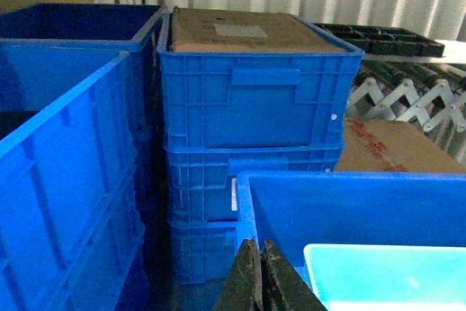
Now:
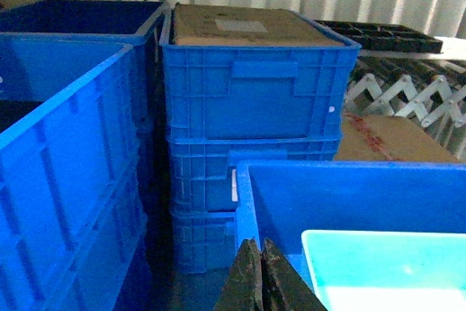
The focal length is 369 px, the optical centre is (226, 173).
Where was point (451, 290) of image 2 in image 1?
[458, 305]
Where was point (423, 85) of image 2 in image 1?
[424, 89]
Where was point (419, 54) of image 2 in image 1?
[421, 58]
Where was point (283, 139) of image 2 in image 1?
[284, 147]
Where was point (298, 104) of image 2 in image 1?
[299, 112]
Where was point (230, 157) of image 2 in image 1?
[230, 166]
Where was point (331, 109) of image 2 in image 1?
[333, 117]
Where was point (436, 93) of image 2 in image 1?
[438, 97]
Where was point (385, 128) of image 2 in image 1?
[387, 134]
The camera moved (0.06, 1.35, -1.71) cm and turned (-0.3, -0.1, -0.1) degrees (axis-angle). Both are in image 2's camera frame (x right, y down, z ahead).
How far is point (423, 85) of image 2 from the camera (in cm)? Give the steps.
In image 1: (424, 89)
Lens distortion: small
Without the rotation = (424, 89) rotated by (0.3, 0.1, 0.1) degrees = (425, 87)
Disparity in x = 425 − 423 = 2 px, too small to triangulate
Depth ≈ 85.5 cm
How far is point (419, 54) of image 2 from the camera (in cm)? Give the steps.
In image 1: (421, 58)
Lens distortion: small
Without the rotation = (421, 58) rotated by (0.3, 0.1, 0.1) degrees = (422, 56)
Disparity in x = 422 − 419 = 3 px, too small to triangulate
Depth ≈ 114.3 cm
